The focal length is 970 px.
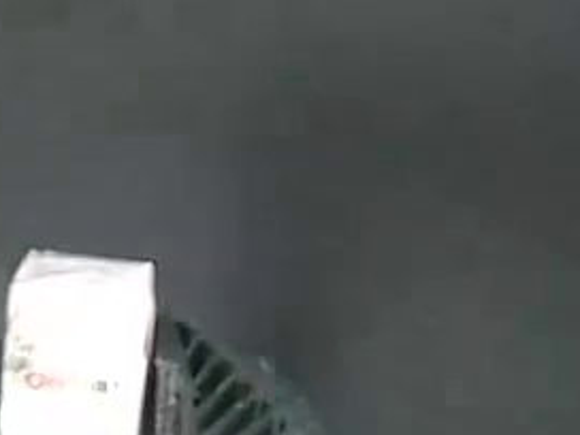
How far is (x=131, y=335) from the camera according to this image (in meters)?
0.11

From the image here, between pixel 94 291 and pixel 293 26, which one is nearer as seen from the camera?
pixel 94 291

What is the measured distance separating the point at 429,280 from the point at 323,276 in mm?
21

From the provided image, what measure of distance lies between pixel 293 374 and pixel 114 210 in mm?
48

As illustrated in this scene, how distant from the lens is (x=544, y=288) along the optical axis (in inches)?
7.75

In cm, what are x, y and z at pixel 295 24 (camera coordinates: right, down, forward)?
(0.1, -3.5, 17.9)

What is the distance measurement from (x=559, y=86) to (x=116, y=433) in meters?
0.12

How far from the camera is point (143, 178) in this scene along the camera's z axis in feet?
0.59

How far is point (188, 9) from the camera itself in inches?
6.89

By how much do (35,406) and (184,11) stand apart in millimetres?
89

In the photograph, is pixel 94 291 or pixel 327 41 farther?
pixel 327 41

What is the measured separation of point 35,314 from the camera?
0.11 metres

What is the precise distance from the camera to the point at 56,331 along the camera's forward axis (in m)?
0.11

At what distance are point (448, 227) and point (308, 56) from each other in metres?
0.04

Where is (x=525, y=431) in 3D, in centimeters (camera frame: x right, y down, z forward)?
(4.6, 4.2, 20.2)

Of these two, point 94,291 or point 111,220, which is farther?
point 111,220

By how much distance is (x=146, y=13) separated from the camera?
6.84 inches

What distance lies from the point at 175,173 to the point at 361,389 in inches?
2.21

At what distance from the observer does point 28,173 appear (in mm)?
174

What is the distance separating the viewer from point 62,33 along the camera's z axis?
0.17m

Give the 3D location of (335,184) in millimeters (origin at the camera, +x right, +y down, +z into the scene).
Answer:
(8, -6, 186)
